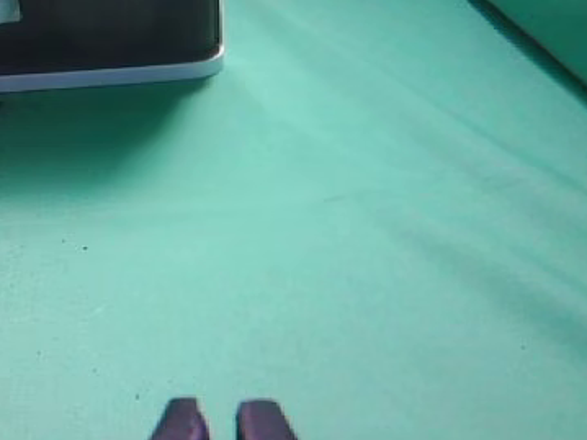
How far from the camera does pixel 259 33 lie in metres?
0.509

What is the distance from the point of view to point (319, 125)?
42.1 centimetres

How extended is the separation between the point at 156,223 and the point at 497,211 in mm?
151

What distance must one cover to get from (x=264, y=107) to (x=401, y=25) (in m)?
0.131

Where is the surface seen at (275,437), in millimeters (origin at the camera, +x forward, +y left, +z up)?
(101, 2, -27)

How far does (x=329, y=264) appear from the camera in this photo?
0.335 metres

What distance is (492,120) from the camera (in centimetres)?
42.3

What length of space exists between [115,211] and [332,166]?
10.7 cm

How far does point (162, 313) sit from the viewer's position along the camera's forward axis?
31.3 centimetres

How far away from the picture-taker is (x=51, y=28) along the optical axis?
0.416 meters

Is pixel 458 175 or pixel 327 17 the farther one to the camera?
pixel 327 17

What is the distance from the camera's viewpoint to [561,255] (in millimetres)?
338

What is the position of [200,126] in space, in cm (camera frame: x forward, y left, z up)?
(42.1, 4.9, 4.9)

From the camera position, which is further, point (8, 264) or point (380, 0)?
point (380, 0)

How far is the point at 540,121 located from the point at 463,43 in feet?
0.313

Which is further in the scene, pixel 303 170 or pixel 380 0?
pixel 380 0

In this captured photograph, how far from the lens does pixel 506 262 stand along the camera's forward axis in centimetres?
33.5

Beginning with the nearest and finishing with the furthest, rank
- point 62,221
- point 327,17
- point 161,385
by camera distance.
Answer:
point 161,385
point 62,221
point 327,17

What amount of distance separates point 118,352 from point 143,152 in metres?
0.135

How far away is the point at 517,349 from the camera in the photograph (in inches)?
11.72

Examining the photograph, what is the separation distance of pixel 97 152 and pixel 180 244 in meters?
0.089

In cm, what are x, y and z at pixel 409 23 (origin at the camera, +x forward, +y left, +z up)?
(51.8, -7.3, 12.5)

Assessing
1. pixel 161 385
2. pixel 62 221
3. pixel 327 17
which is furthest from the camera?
pixel 327 17
